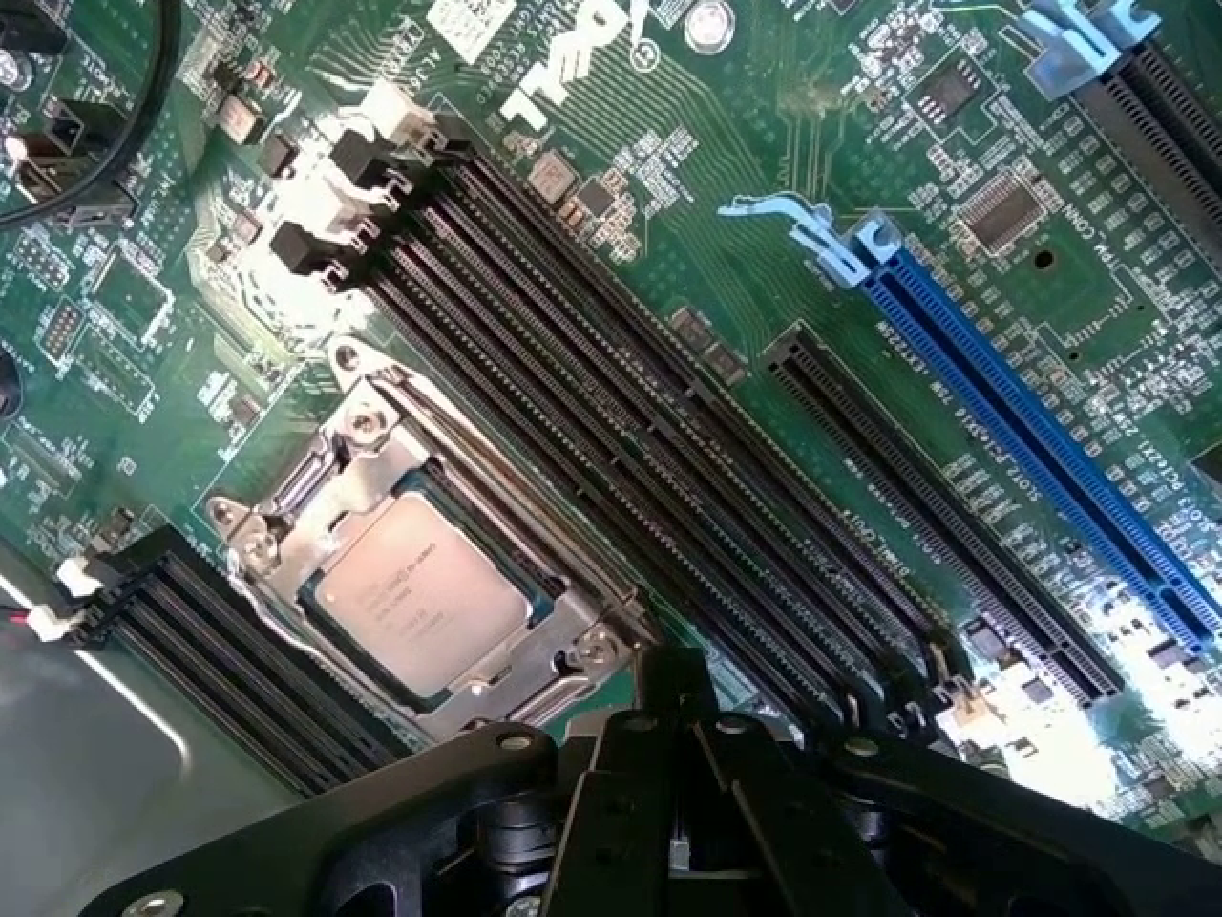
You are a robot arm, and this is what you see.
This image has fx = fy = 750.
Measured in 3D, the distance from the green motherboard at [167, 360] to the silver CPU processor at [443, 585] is 83 mm.
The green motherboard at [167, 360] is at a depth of 172 mm.
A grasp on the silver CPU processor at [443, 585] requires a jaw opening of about 83 mm.
